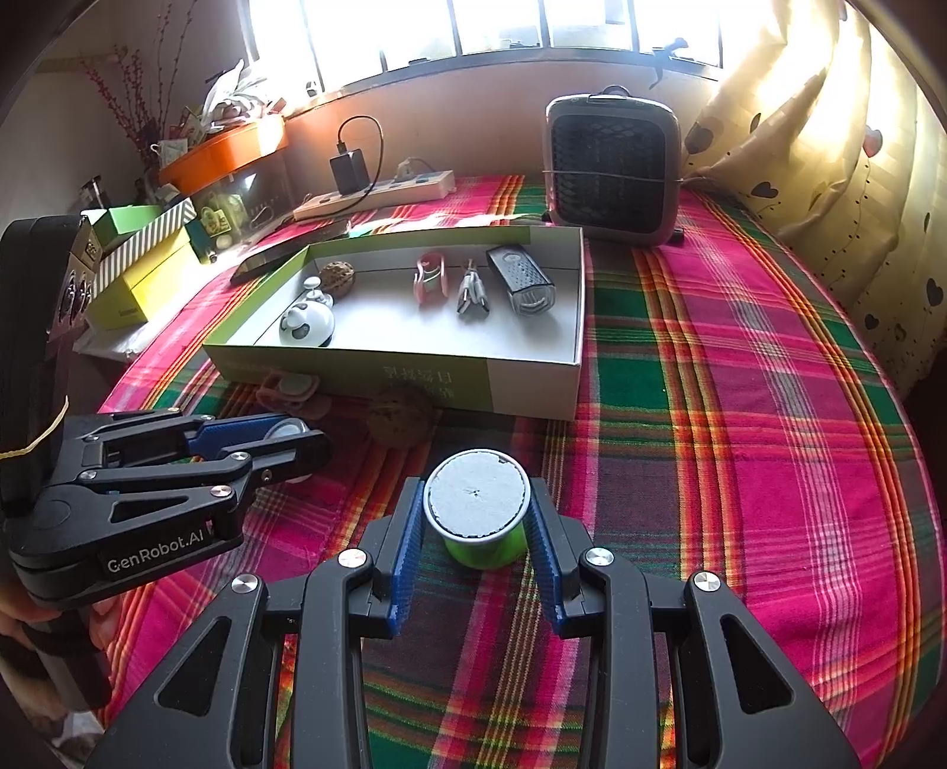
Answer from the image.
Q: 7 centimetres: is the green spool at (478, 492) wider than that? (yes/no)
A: no
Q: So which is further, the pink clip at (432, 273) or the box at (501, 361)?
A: the pink clip
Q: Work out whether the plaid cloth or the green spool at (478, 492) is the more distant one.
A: the plaid cloth
